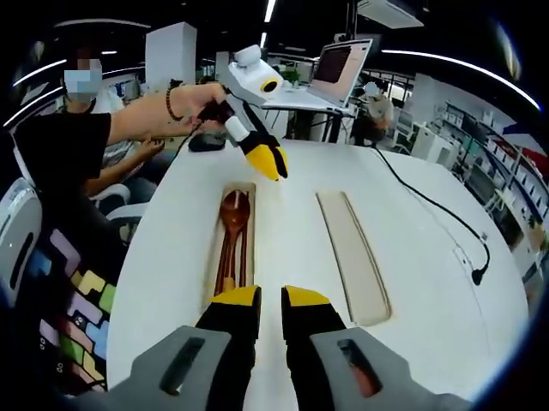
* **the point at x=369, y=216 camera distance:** 11.0 inches
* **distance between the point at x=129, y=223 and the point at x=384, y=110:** 96.5 inches
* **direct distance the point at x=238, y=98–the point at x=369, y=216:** 10.9 inches
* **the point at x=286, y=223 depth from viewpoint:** 10.0 inches
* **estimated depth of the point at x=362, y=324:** 5.7 inches
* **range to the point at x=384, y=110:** 65.0 inches
